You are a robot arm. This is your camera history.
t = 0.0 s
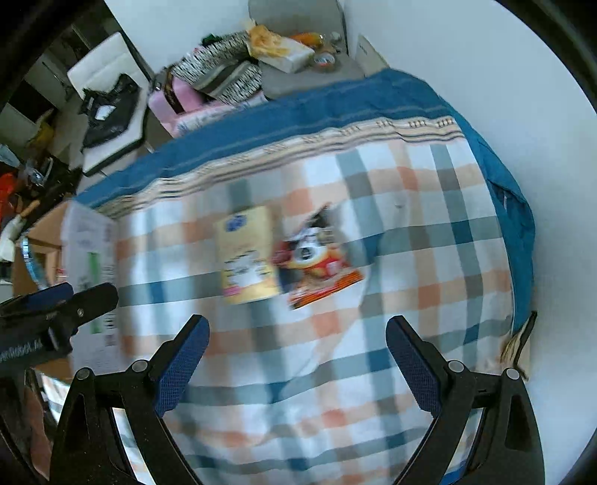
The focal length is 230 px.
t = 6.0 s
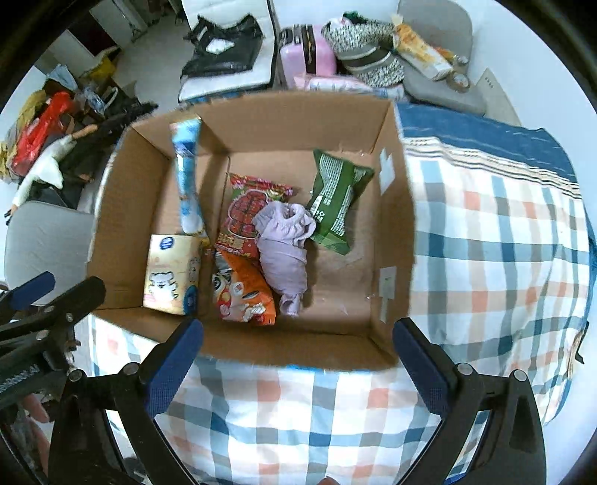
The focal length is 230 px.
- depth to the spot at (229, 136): 0.267 m
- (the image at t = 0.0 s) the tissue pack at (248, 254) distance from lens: 0.222 m
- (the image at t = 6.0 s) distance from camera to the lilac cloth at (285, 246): 0.220 m
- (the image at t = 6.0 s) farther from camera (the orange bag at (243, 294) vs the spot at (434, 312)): the spot at (434, 312)
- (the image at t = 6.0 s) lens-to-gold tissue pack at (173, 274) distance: 0.237 m
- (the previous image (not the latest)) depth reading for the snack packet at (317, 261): 0.202 m
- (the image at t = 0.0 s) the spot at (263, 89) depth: 0.711 m
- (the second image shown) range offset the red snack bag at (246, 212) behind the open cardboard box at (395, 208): 0.065 m
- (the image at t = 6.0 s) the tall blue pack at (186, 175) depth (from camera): 0.241 m
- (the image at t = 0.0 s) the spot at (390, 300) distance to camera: 0.251 m
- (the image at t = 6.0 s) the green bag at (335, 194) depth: 0.226 m
